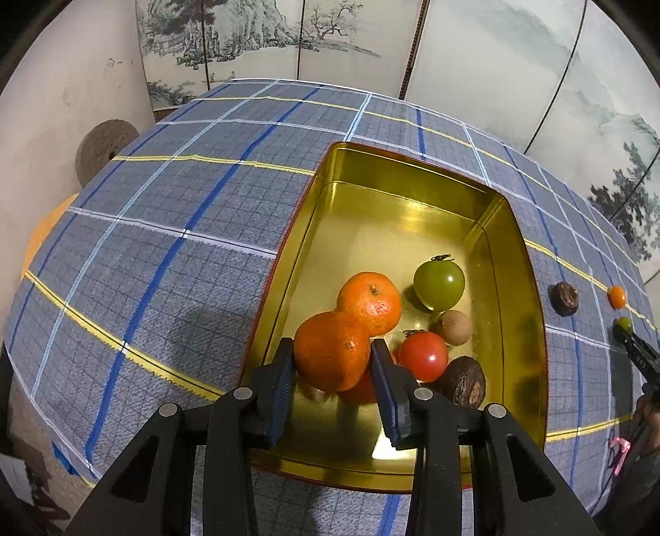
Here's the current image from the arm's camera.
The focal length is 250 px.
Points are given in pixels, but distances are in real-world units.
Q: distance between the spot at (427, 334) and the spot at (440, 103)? 33 in
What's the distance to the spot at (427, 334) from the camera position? 6 in
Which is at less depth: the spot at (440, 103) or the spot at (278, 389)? The spot at (278, 389)
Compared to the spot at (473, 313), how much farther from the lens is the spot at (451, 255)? 1 in
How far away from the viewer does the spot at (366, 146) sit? 8 in
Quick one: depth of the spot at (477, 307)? 7 in
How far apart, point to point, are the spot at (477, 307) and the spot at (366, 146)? 7 in
